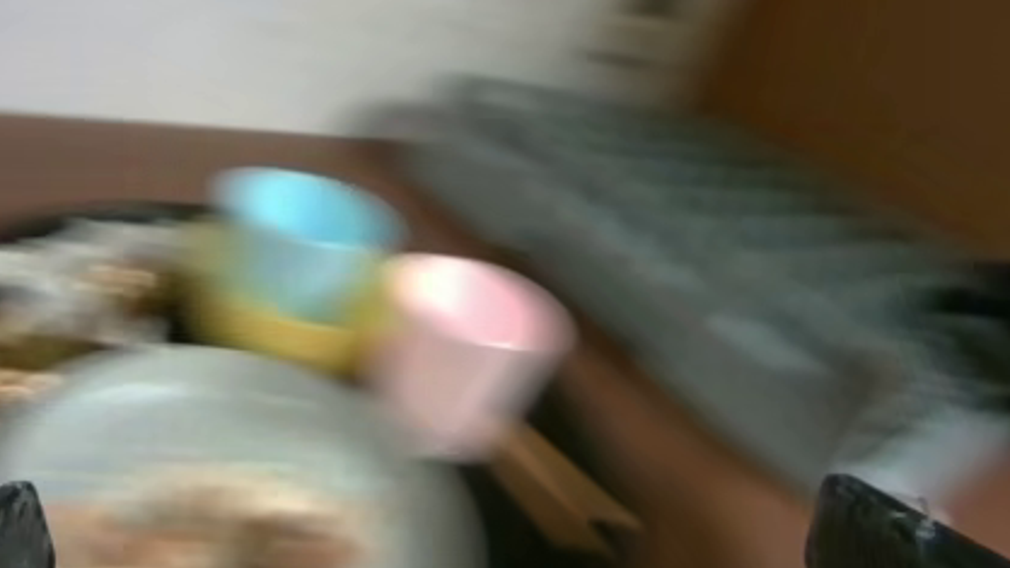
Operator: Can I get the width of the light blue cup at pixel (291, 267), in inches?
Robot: 3.1 in
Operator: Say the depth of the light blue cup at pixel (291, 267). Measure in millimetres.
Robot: 384 mm
